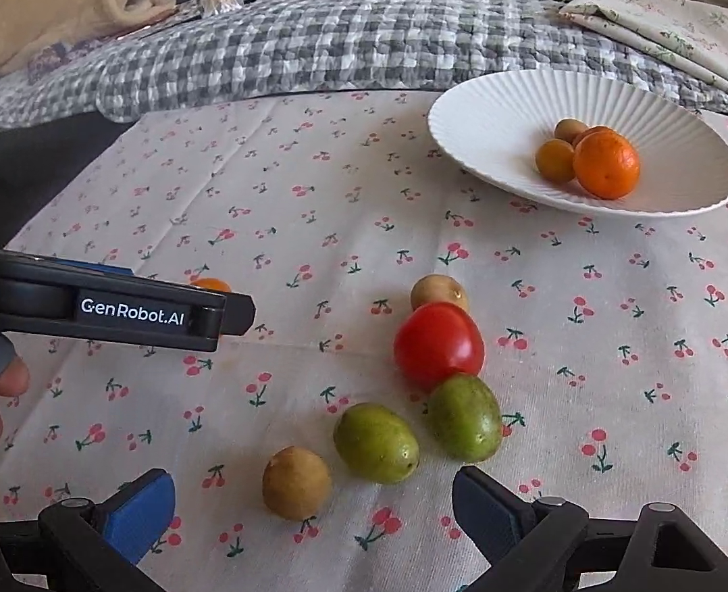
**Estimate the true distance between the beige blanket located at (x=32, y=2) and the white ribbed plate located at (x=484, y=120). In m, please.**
It comes to 1.109 metres.

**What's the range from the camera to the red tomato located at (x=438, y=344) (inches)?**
About 7.9 inches from the camera.

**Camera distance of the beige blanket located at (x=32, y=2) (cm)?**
82.5 centimetres from the camera.

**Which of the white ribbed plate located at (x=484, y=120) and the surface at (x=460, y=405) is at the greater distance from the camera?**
The white ribbed plate located at (x=484, y=120) is further away.

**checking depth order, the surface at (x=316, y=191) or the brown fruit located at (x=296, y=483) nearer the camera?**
The nearer one is the brown fruit located at (x=296, y=483).

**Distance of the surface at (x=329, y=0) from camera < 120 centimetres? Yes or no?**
yes

